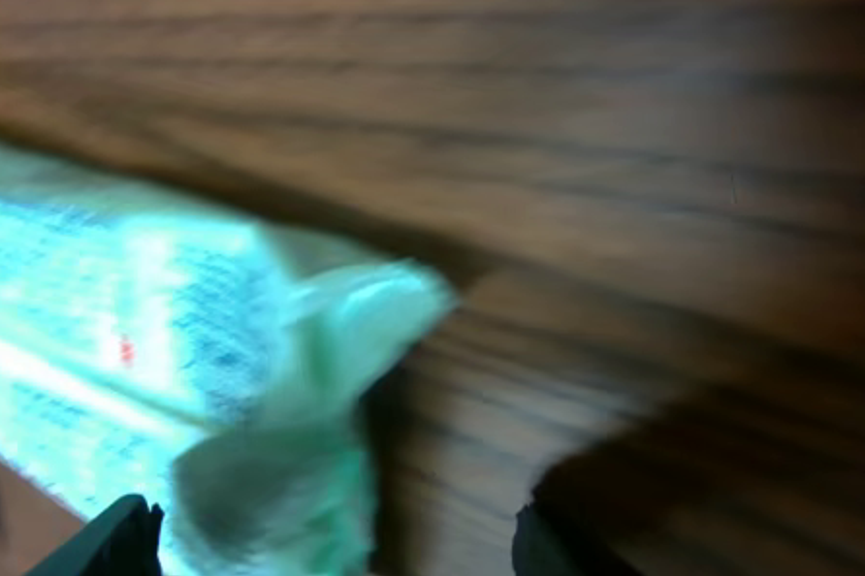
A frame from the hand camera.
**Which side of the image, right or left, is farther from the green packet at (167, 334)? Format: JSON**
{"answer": "right"}

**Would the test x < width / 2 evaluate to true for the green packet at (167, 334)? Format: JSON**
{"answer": "yes"}

